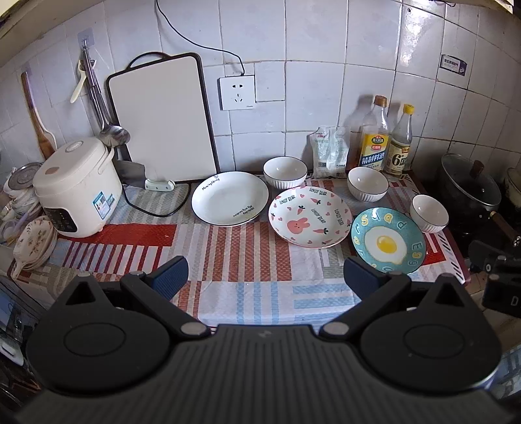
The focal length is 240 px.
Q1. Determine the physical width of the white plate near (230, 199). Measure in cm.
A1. 20.1

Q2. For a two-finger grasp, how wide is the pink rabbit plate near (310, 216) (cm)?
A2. 19.9

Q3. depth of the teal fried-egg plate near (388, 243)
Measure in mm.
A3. 516

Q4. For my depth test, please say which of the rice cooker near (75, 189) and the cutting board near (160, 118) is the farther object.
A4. cutting board

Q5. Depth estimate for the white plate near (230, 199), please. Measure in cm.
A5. 65.4

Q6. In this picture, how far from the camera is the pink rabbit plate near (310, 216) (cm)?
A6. 59.5

